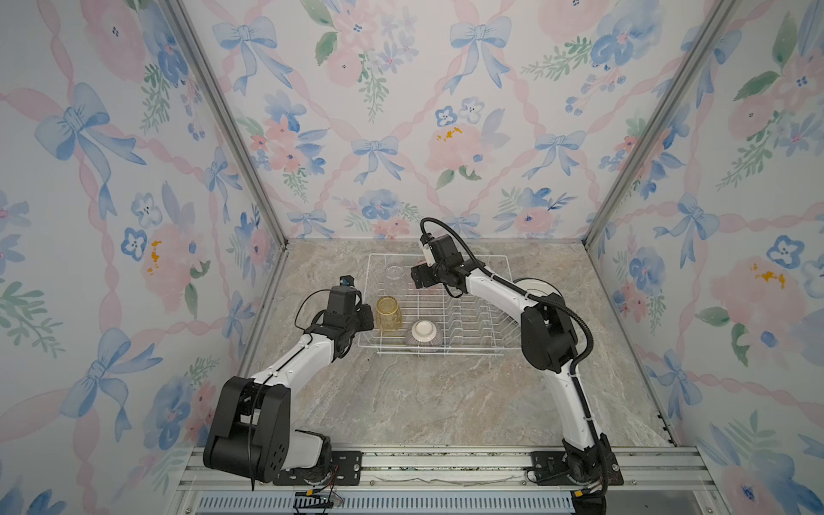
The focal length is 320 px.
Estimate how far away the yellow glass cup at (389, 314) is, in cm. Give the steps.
Edge pixels: (389, 296), (389, 331)
Real size ≈ 10.2 cm
Size in the image = 331 − 296 = 35 px
Depth = focal length × real size / size in the image = 320 × 10.2 / 35 = 93.3 cm
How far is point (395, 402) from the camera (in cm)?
85.6
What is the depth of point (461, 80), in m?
0.845
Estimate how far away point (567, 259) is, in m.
1.178
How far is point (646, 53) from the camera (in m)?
0.782
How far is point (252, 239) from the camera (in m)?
1.070
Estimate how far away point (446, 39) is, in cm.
77.4
